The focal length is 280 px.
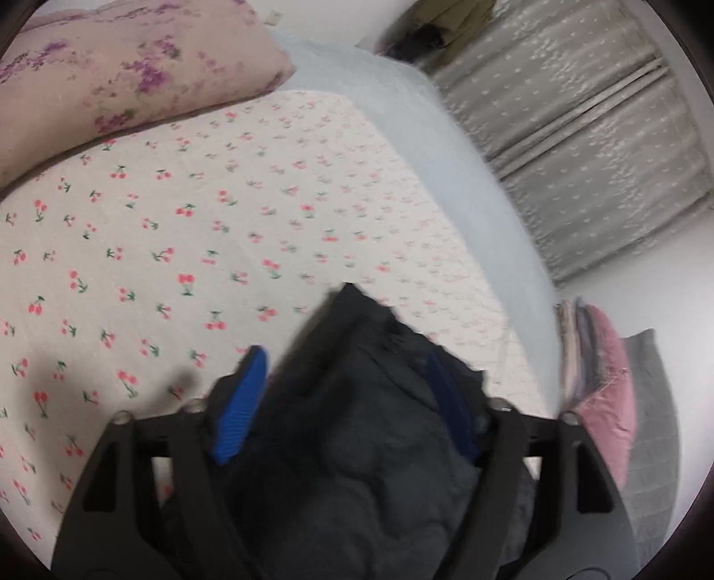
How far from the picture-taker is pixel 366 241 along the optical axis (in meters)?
0.30

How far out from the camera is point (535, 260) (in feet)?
3.26

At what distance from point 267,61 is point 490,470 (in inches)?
14.68

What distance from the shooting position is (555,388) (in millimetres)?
692

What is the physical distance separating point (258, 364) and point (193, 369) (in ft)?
0.26

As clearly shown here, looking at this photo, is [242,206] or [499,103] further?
[499,103]

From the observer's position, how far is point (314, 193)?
276 millimetres

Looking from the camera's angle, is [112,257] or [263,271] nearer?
[112,257]

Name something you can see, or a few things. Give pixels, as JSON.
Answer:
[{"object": "dark garment", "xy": [357, 446]}]

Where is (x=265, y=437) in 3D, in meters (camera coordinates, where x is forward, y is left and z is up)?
(0.157, 0.054, -0.102)

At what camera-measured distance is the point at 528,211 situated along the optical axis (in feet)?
5.76

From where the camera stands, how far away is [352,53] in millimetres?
607

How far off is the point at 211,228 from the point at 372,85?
1.981ft

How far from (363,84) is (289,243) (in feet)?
1.73

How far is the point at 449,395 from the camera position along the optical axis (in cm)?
8.7

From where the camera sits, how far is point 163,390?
13.2cm

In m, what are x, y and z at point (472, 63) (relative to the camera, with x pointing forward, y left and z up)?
(1.276, -0.857, 1.516)

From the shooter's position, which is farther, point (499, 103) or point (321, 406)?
point (499, 103)
